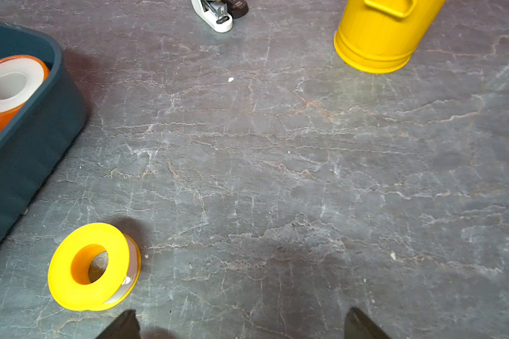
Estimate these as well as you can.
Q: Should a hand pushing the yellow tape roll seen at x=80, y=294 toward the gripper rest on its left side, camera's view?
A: yes
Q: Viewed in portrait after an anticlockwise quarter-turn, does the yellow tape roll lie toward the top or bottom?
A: bottom
